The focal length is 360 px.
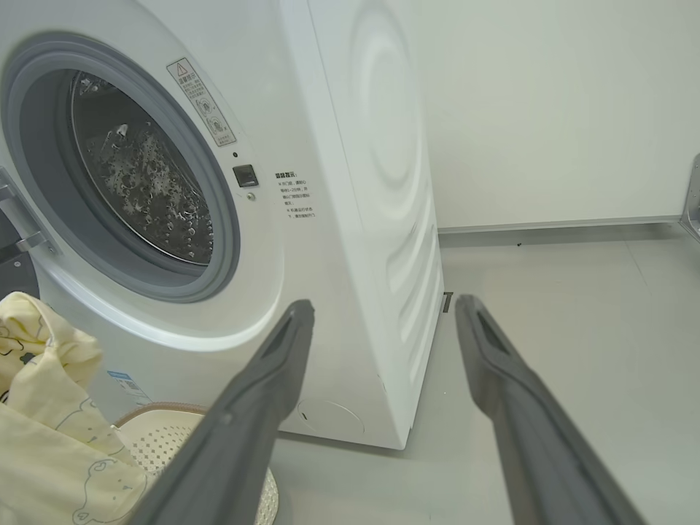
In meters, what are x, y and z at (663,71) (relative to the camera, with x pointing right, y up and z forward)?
(0.679, 0.419, 0.728)

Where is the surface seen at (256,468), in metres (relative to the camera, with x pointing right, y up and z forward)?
(-0.019, -0.040, 0.070)

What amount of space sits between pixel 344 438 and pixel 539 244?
81.4cm

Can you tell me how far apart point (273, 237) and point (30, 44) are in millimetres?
320

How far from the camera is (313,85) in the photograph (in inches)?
12.87

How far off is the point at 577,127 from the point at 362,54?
68.1cm

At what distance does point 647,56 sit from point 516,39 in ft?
0.92

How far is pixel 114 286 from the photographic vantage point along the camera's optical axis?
60.5cm

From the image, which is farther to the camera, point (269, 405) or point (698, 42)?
point (698, 42)

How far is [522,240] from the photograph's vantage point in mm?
1078

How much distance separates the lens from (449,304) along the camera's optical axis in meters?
0.88

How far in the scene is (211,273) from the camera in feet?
1.64

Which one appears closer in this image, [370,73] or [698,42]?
[370,73]

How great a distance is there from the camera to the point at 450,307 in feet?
2.87

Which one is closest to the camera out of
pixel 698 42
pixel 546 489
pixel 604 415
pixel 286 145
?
pixel 546 489

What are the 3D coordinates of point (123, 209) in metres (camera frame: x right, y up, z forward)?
(-0.352, 0.081, 0.601)

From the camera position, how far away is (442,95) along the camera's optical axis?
2.916 ft

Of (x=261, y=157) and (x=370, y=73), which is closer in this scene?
(x=261, y=157)

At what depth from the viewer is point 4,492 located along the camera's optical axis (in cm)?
31.1

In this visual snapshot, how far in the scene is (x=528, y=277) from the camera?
3.018ft

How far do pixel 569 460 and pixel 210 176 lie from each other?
1.381ft

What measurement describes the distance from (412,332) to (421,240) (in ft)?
0.57

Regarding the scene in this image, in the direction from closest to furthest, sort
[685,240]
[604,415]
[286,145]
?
[286,145], [604,415], [685,240]
